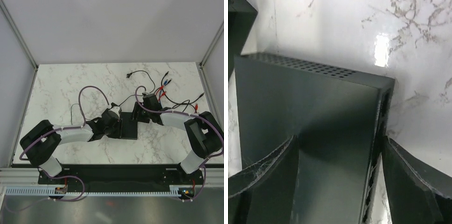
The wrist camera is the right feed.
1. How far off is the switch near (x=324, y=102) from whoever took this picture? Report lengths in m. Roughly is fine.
0.14
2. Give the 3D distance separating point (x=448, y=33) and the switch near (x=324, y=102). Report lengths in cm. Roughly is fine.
7
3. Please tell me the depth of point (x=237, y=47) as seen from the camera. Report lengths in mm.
180
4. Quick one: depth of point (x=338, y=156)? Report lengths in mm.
143
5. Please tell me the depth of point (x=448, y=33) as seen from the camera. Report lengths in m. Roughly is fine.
0.12
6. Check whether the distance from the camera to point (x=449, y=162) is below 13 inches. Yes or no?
Yes
